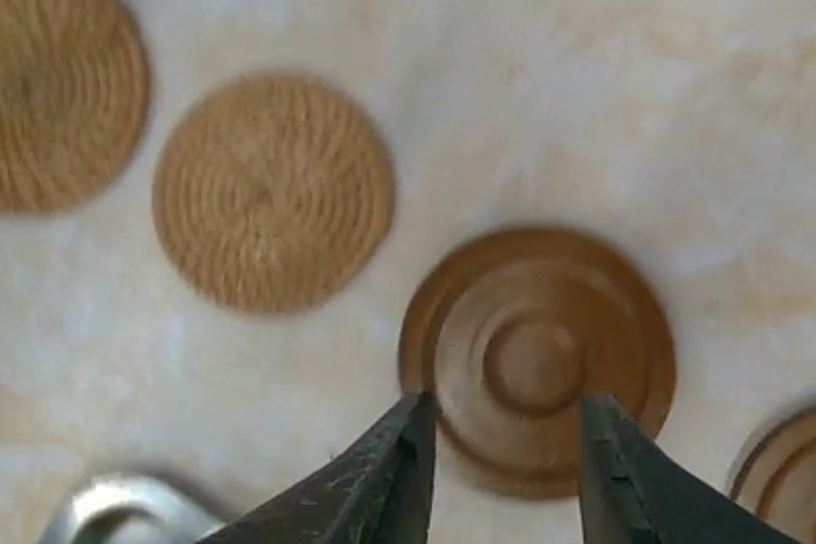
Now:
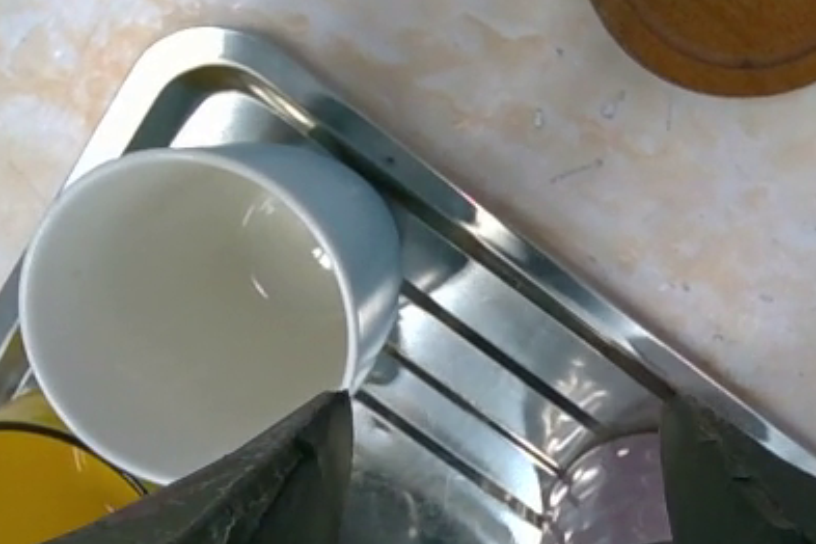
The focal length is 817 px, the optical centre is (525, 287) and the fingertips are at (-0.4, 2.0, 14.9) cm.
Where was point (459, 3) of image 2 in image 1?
[318, 435]
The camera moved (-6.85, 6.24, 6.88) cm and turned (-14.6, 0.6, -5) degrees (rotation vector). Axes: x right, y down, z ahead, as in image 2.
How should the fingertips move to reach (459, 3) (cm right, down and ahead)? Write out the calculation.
Match in image 1: (318, 435)
Lens distortion: small
Without the rotation = (318, 435) rotated by (14.6, -0.6, 5) degrees = (308, 207)
Shift in y = 207 − 3 = 204 px
Pixels from centre = 207 − 287 = -80 px
Depth = (focal length × move down − pixels from centre × move ahead) ÷ shift = (817 × 6.24 − (-80) × 6.88) ÷ 204 = (5098.08 − (-550.4)) ÷ 204 = 5648.48 ÷ 204 = 27.7 cm
Right of the camera = (x − centre x) × depth ÷ focal length = (459 − 525) × 27.7 ÷ 817 = -2.2 cm
Down from the camera = (y − centre y) × depth ÷ focal length = (3 − 287) × 27.7 ÷ 817 = -9.6 cm
From the fingertips = (right, down, depth) − fingertips = (-2.2, -9.6, 27.7) − (-0.4, 2.0, 14.9) = (-1.8, -11.6, 12.8) cm
Between the fingers? no
